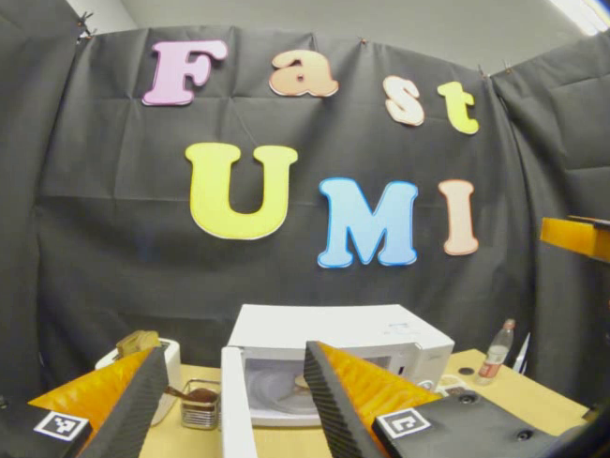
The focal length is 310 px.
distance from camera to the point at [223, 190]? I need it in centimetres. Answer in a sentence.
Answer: Relative to the camera, the point at [223, 190] sits at a depth of 88 centimetres.
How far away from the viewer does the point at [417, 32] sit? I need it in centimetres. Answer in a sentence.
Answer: The distance from the camera to the point at [417, 32] is 214 centimetres.
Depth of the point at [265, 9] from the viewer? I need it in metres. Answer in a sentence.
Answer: The estimated depth of the point at [265, 9] from the camera is 2.03 metres.
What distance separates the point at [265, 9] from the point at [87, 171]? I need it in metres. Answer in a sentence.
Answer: In the real scene, the point at [265, 9] and the point at [87, 171] are separated by 2.46 metres, point to point.
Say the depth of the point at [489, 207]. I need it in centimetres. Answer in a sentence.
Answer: The point at [489, 207] lies at roughly 114 centimetres from the camera.
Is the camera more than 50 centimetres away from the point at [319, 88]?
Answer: Yes
